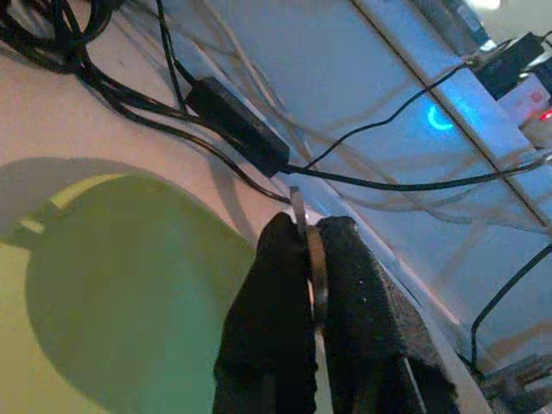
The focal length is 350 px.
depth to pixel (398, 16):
35.5 centimetres
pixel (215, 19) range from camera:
39.5 centimetres
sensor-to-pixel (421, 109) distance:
38.0 centimetres
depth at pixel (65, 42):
23.9 centimetres
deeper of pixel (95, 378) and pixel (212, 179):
pixel (212, 179)
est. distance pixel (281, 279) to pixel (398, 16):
37.6 centimetres
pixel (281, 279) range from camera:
7.0 centimetres
